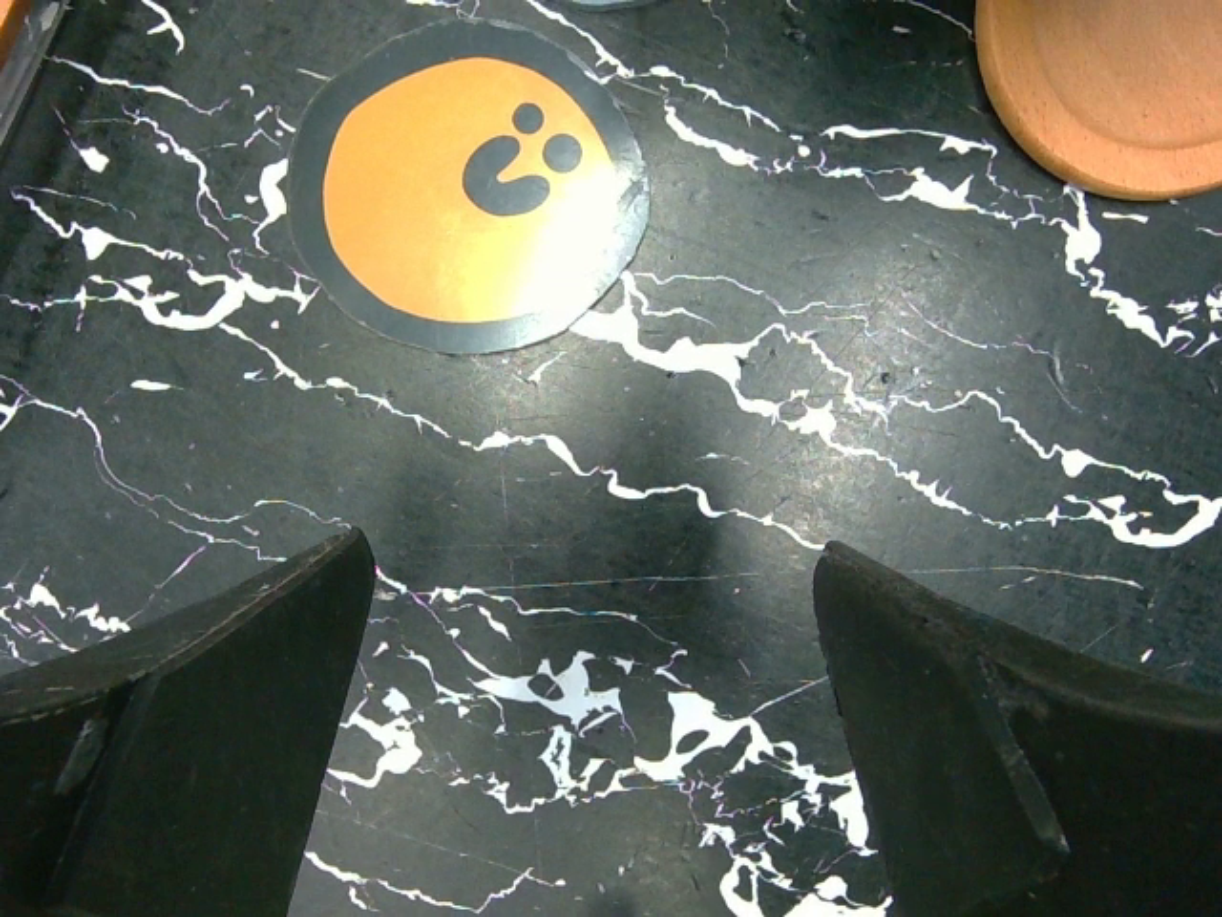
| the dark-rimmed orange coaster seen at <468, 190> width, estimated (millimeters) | 87 |
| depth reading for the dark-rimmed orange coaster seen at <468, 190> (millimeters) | 191 |
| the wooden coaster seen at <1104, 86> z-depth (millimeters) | 180 |
